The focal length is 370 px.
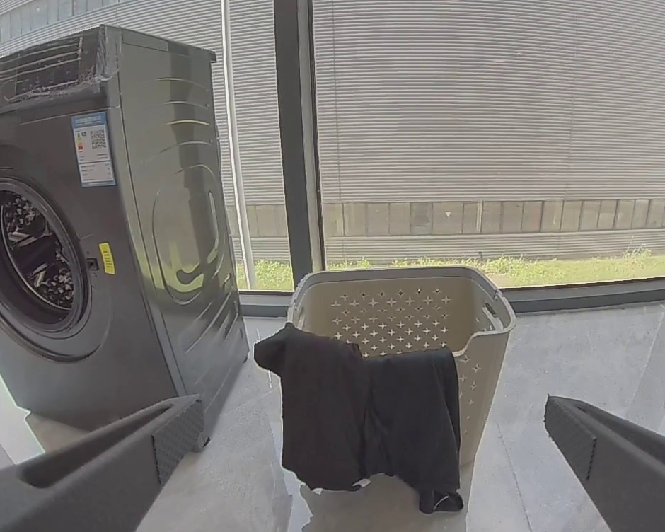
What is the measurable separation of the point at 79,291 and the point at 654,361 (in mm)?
1438

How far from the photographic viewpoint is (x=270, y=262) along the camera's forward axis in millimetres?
1244

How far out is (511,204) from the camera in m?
1.087

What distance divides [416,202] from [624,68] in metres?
0.809

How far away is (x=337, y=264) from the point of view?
1.241 meters

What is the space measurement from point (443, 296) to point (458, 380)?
242 millimetres

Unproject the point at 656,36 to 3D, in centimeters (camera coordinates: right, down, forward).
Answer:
(102.3, -69.9, 75.3)

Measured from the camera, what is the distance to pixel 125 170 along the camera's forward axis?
0.519 meters

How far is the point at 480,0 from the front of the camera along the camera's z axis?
806 mm

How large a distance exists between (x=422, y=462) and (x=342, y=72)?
0.959 m

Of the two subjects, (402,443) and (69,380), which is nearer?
(402,443)

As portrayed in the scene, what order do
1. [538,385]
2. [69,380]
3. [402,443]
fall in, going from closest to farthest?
[402,443] → [69,380] → [538,385]

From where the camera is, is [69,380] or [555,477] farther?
[69,380]

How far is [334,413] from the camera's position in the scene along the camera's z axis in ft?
1.833

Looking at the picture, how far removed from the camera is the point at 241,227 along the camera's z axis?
1193mm

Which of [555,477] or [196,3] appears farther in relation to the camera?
[196,3]

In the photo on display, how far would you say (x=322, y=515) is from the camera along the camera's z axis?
63.9 cm

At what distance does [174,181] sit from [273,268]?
62.1 centimetres

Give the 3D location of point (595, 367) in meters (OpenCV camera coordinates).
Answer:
(0.730, 0.310, 0.882)

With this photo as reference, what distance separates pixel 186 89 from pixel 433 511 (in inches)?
36.92

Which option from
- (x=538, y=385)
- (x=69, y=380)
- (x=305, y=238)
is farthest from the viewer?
(x=305, y=238)

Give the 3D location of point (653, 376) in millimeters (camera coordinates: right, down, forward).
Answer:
(876, 341, 793)

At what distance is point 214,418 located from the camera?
0.846 meters
